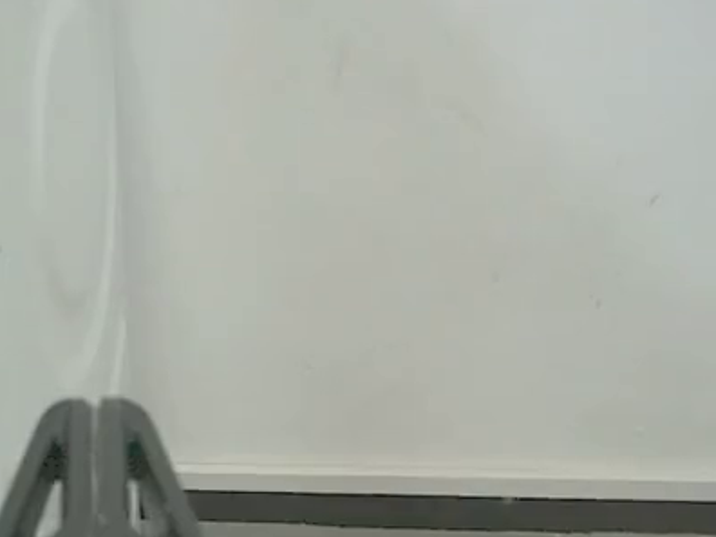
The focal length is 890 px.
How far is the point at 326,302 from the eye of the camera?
2.975 ft

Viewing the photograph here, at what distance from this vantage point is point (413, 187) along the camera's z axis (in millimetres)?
880

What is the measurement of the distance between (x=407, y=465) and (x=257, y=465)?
0.155 meters

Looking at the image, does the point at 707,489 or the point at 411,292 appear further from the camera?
the point at 707,489

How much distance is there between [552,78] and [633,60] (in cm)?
6.5

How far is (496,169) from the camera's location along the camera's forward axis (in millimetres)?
885

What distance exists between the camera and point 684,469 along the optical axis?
3.321 feet

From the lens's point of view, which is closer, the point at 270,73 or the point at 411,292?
the point at 270,73

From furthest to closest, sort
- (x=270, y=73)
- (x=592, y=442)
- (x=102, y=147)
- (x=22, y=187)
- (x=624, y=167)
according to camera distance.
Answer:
(x=592, y=442) → (x=624, y=167) → (x=270, y=73) → (x=102, y=147) → (x=22, y=187)

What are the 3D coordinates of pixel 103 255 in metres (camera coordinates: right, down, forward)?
(-0.199, -0.013, 0.697)

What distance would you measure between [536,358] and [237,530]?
35.3cm

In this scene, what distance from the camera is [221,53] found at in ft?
2.676

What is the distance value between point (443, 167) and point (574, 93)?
4.68 inches

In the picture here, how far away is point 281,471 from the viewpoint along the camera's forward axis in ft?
3.162

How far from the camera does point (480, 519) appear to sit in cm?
99.8

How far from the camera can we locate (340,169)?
0.865 meters

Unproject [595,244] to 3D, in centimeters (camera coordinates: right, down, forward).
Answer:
(20.7, -1.8, 92.0)

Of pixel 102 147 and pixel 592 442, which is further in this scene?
pixel 592 442

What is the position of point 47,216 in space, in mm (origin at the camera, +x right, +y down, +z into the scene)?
(-166, -32, 471)

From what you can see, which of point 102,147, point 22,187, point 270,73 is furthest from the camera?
point 270,73

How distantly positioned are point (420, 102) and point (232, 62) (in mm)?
169

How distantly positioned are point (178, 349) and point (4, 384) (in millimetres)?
547

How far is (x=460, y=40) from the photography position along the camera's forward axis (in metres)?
0.842
